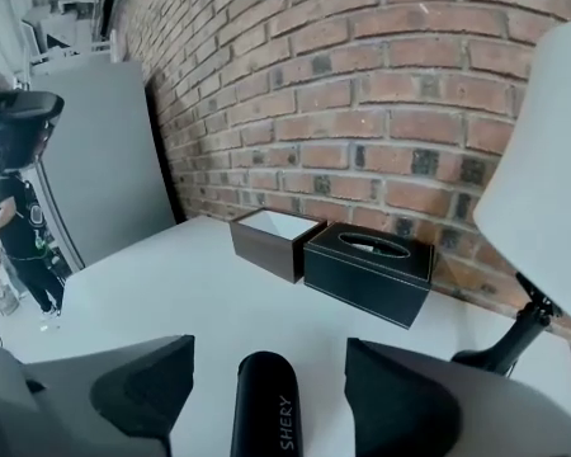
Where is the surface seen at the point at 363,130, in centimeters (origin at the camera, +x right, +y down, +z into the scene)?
(14.0, -17.7, 31.8)

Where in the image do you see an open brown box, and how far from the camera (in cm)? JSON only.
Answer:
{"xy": [273, 241], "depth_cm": 37.0}

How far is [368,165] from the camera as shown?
0.337m

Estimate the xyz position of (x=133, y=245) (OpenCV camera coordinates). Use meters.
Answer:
(-0.578, 0.056, 0.605)

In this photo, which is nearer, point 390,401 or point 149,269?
point 390,401

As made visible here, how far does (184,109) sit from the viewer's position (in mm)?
631

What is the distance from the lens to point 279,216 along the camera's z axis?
0.508m

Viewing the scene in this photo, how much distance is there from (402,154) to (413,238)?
0.496 ft

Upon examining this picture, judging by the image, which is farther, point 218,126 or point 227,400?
point 218,126

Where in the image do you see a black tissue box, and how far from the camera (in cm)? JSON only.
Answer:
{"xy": [368, 269], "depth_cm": 26.4}

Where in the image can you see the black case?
[263,434]

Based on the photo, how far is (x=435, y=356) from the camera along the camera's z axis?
0.205 metres

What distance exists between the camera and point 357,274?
0.916ft

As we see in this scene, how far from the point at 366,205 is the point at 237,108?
1.364 ft

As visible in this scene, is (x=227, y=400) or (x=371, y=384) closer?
(x=371, y=384)

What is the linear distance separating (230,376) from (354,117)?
1.514 feet

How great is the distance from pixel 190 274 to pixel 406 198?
48.9cm

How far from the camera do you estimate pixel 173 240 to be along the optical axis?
0.614 meters

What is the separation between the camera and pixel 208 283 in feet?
1.294

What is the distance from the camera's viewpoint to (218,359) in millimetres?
232
